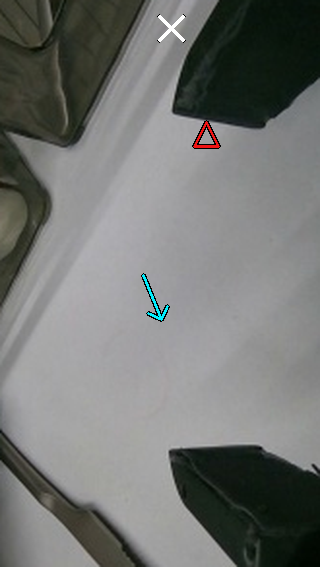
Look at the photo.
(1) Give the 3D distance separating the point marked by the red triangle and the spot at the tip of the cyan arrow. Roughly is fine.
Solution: approx. 3 inches
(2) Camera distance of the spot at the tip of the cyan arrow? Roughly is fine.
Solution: approx. 7 inches
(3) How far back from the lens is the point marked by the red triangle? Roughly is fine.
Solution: approx. 6 inches
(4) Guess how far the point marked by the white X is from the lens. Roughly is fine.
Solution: approx. 7 inches
